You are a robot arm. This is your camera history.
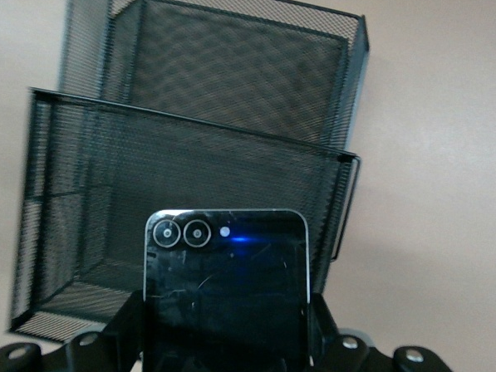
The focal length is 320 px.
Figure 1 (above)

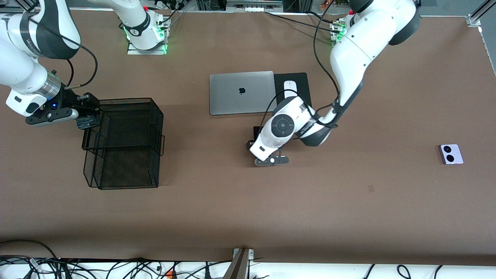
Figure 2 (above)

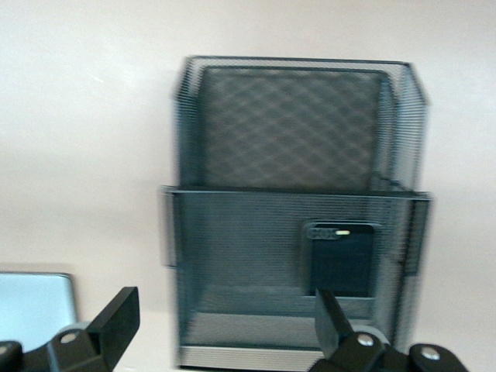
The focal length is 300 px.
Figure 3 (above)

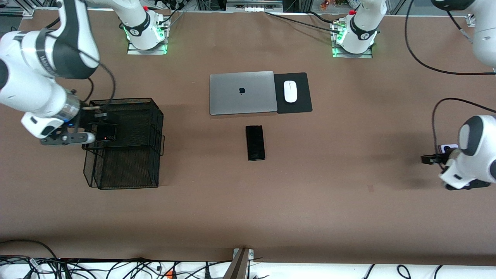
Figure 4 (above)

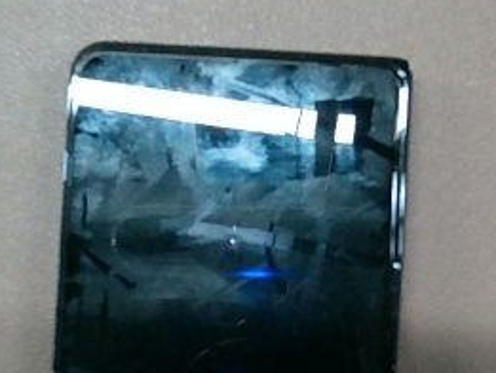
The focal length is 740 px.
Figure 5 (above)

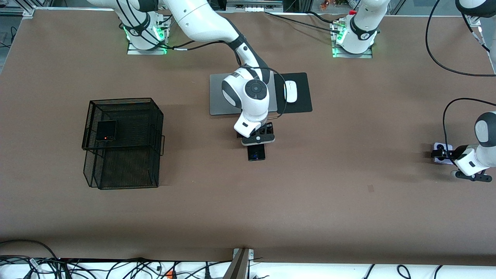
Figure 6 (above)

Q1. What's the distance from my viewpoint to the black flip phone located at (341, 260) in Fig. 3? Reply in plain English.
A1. Close to 11.7 inches.

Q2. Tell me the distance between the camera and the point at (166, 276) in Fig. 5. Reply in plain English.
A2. The depth is 6.0 inches.

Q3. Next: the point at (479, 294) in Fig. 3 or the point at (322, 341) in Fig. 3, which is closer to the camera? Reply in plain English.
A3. The point at (322, 341) in Fig. 3, it seems.

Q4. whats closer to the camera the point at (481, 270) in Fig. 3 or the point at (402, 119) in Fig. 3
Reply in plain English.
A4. The point at (402, 119) in Fig. 3 is closer.

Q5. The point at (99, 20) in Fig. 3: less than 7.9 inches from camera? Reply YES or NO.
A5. NO

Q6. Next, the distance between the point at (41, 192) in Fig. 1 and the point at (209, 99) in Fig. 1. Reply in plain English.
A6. Somewhere around 8.0 inches.

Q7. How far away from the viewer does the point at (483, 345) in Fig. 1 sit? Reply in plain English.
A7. About 16.2 inches.

